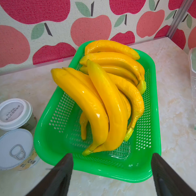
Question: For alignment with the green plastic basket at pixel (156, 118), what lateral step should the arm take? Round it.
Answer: About 4in to the right.

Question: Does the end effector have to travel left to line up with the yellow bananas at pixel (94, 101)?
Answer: yes

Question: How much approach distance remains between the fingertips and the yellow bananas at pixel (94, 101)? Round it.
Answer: Estimated 4in.

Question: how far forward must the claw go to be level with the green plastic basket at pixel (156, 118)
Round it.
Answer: 6in along the approach axis.

